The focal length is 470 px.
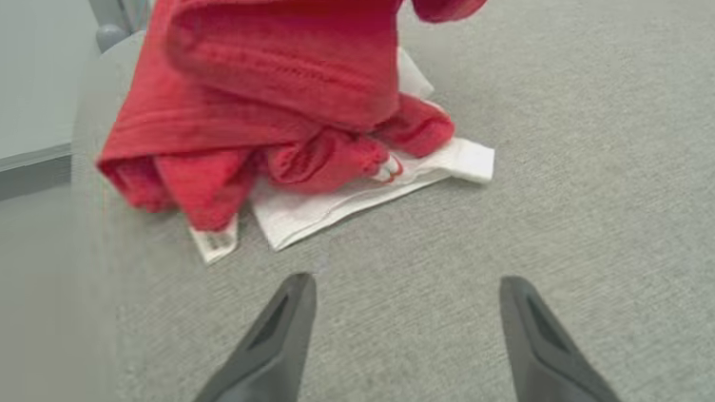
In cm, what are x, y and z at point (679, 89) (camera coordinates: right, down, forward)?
(19.2, -6.7, 27.1)

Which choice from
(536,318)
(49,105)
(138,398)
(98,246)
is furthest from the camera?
(49,105)

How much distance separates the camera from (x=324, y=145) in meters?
0.19

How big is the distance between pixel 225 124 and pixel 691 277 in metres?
0.19

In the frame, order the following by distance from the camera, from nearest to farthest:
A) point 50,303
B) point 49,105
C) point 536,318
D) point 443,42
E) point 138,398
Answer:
point 536,318 → point 138,398 → point 443,42 → point 50,303 → point 49,105

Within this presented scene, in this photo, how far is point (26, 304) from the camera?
0.62m

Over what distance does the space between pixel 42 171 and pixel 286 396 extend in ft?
2.86

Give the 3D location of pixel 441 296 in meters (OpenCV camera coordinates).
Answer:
(0.031, 0.035, 0.169)

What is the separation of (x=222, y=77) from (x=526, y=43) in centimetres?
22.8

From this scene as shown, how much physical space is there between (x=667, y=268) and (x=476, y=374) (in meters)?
0.09

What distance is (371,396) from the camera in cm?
14.6

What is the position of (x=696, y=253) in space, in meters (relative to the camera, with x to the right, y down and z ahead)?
(0.138, 0.021, 0.178)

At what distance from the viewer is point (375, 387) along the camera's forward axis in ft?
0.48

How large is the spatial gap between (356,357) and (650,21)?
1.149ft

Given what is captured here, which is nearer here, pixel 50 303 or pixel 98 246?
pixel 98 246

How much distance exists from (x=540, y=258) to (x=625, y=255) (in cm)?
3.5

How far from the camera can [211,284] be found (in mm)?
190

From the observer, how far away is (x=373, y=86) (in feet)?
0.56

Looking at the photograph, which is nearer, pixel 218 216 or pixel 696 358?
pixel 696 358

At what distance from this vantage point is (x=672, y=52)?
30.8 cm

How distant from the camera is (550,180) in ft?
0.69

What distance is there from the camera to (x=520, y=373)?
88 mm

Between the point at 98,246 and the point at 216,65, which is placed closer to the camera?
the point at 216,65
